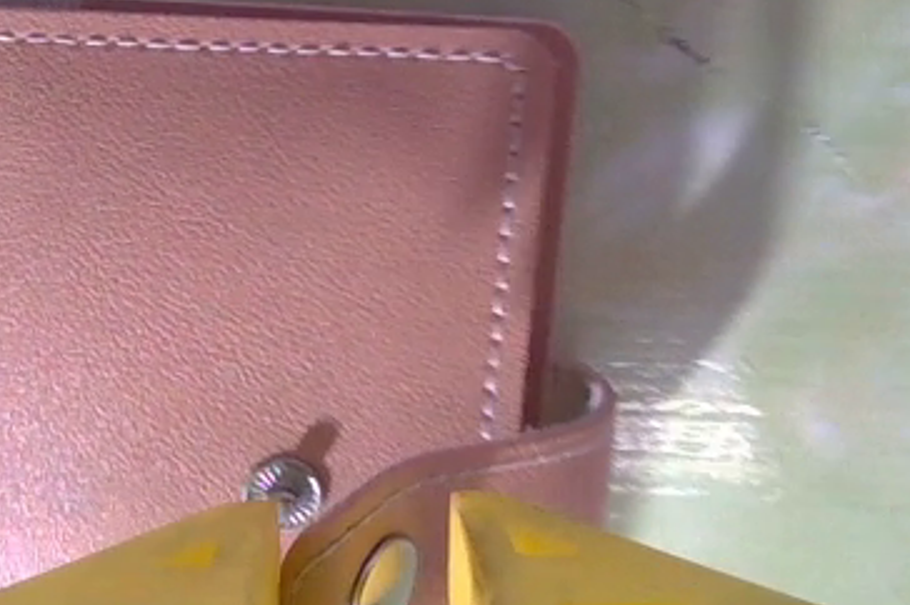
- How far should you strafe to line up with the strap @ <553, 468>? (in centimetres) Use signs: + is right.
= +2.0
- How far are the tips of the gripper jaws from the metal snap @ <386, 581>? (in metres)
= 0.006
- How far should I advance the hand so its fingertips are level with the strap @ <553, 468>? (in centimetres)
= 1.2
